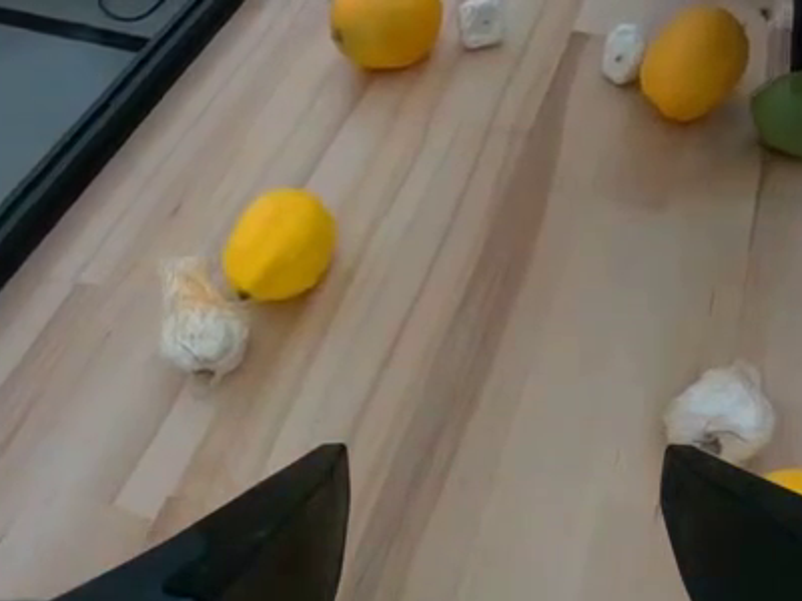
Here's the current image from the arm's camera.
Prompt: If the yellow fruit near (279, 249) stays put, which way does the garlic bulb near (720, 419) go to reach it, right or left?
Options: right | left
Response: left

Prompt: Considering the gripper fingers open to 0.1 m, is the yellow fruit near (279, 249) too wide to fit between them?
Options: No | Yes
Response: No

Prompt: On the screen, which way vertically is the green oval fruit near (792, 101) from the yellow fruit near (279, 249)? Up or down?
Options: down | up
Response: up

Prompt: The yellow fruit near (279, 249) is where the green oval fruit near (792, 101) has to end up. Which way does it move, left or right?
Options: left | right
Response: left

Prompt: The direction from the yellow fruit near (279, 249) to the garlic bulb in the image: down or up?
Options: up | down
Response: down

